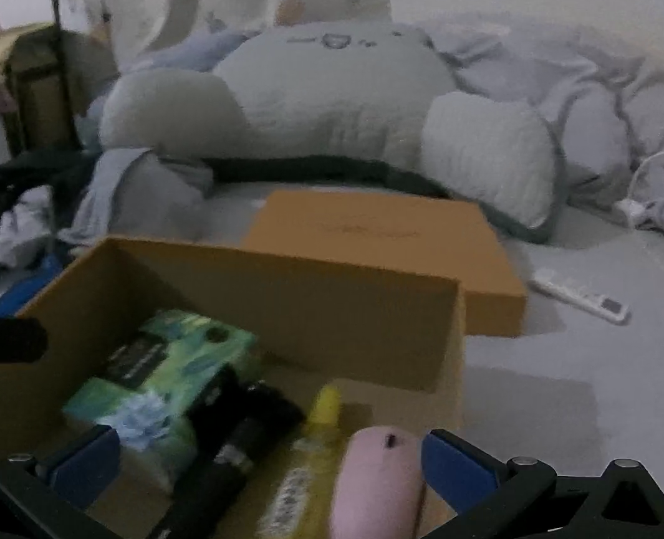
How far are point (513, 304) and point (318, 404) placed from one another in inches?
8.77

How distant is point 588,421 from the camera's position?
34.9 cm

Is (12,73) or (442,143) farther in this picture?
(12,73)

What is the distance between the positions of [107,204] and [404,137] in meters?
0.47

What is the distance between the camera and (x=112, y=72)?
5.078 ft

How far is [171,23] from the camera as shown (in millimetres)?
1386

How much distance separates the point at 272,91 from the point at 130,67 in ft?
3.17

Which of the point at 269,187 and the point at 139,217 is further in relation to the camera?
the point at 269,187

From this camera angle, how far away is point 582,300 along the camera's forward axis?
500 mm

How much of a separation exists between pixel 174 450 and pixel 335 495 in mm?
109

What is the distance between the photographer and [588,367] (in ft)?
1.35

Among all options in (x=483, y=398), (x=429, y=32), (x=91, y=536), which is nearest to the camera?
(x=91, y=536)

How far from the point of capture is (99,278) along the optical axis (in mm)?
366

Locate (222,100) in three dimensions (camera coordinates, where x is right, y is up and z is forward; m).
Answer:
(-0.177, 0.288, 0.742)

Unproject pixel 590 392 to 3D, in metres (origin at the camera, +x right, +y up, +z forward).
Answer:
(0.244, -0.106, 0.379)

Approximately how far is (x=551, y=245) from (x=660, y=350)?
254 millimetres

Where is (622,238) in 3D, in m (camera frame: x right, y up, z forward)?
(0.502, 0.065, 0.696)

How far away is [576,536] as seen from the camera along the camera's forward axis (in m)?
0.06

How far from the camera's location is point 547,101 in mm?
870

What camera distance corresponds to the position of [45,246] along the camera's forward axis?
534 millimetres

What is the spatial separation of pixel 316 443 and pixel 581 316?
35.8cm

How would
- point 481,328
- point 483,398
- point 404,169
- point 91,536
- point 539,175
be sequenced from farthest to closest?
point 404,169, point 539,175, point 481,328, point 483,398, point 91,536
